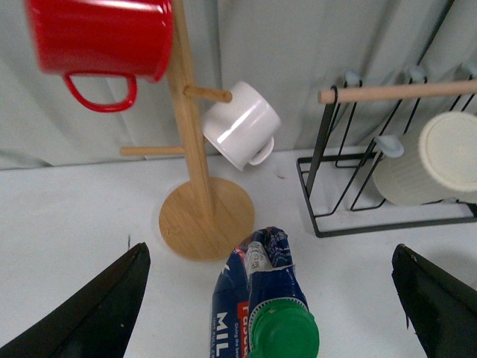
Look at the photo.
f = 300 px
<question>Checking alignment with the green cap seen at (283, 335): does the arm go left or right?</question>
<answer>right</answer>
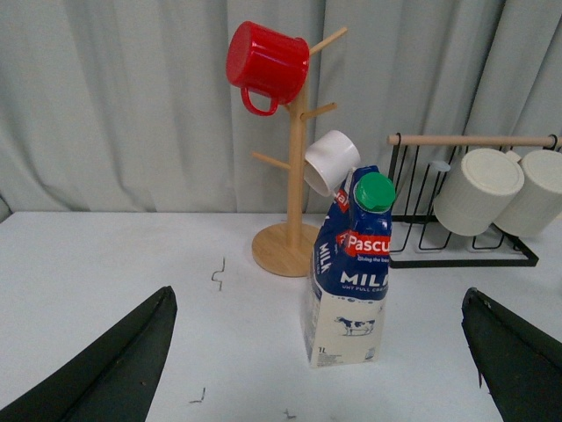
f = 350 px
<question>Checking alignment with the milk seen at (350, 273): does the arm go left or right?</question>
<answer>right</answer>
